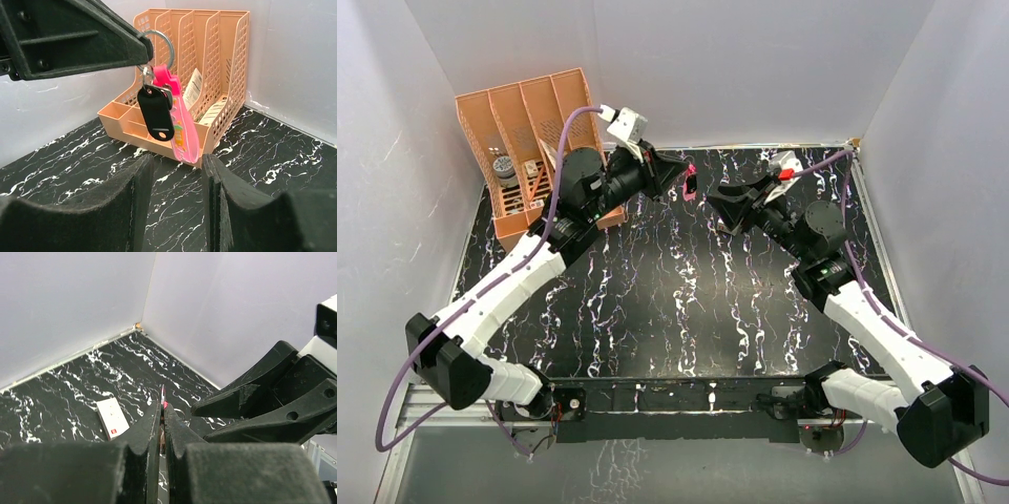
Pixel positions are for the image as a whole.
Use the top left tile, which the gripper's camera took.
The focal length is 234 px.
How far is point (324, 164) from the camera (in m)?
0.538
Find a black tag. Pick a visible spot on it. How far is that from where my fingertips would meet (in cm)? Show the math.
Where the fingertips would meet: pixel (177, 157), depth ≈ 14.9 cm
Black tag: pixel (155, 112), depth ≈ 16.4 cm
Forward = object depth - fingertip depth = 16.4 - 14.9 = 1.5 cm
Right of the fingertips ≈ -1.6 cm
Down from the fingertips ≈ -3.0 cm
Distance = √(forward² + right² + down²) = √(1.5² + (-1.6)² + (-3.0)²) = 3.7 cm
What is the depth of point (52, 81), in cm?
68.9
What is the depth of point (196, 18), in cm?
66.1
